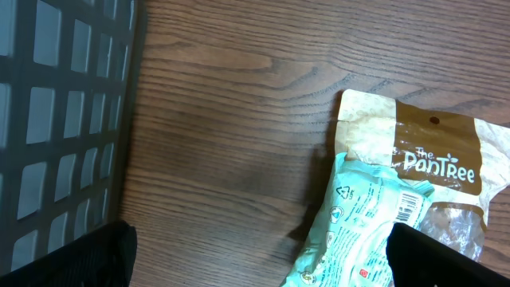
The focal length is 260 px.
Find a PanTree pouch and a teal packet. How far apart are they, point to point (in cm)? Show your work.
PanTree pouch: pixel (443, 147), depth ≈ 19.6 cm
Teal packet: pixel (370, 200), depth ≈ 18.0 cm
Offset across the image ≈ 7.3 cm
Depth offset = 19.6 - 18.0 = 1.6 cm
Distance = √(offset across the image² + depth offset²) = √(7.3² + 1.6²) = 7.5 cm
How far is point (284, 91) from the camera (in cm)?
22.7
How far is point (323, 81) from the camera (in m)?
0.224
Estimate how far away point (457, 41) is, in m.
0.213
